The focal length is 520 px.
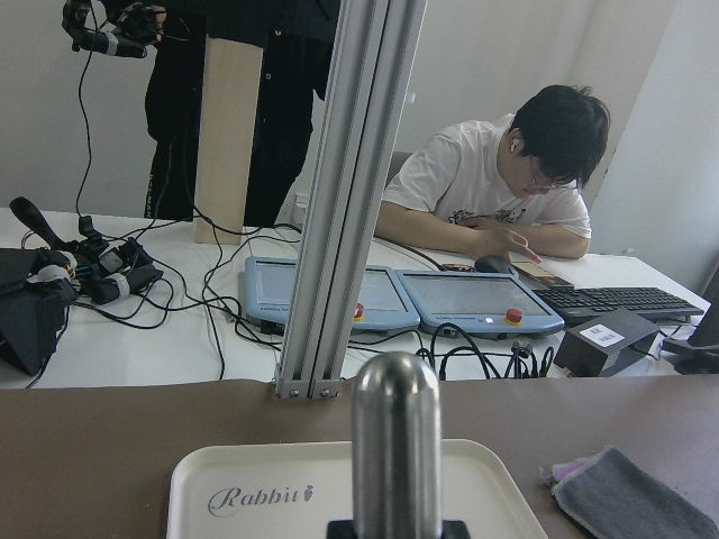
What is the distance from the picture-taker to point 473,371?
0.832 meters

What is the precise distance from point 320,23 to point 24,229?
26.38 inches

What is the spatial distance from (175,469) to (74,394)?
144 millimetres

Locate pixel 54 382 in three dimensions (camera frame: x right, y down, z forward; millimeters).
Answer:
(-378, 136, 645)

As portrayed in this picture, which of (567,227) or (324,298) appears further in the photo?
(567,227)

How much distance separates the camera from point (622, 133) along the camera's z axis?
2.040 m

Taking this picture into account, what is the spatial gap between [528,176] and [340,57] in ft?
3.211

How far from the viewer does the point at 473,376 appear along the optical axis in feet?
2.687

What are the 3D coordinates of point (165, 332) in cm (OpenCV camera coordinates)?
(-29.1, 9.1, 78.3)

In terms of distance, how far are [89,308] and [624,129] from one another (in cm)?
199.5

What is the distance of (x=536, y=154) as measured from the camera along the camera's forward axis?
1.227 metres

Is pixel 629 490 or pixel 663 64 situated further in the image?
pixel 663 64

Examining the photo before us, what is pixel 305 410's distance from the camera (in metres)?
0.533

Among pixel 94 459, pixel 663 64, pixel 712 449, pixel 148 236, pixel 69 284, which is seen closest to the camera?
pixel 94 459

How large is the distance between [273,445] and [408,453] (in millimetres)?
386

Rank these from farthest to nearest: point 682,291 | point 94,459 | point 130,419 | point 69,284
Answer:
point 682,291
point 69,284
point 130,419
point 94,459

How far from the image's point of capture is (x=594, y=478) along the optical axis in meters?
0.521

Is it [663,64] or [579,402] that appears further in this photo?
[663,64]

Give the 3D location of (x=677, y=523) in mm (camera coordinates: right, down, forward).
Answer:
(297, 235, 485)

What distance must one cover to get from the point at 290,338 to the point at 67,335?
40.2 cm

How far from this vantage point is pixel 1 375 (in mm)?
633

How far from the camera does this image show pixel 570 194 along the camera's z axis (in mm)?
1401

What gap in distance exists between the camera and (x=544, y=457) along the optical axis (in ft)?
1.800
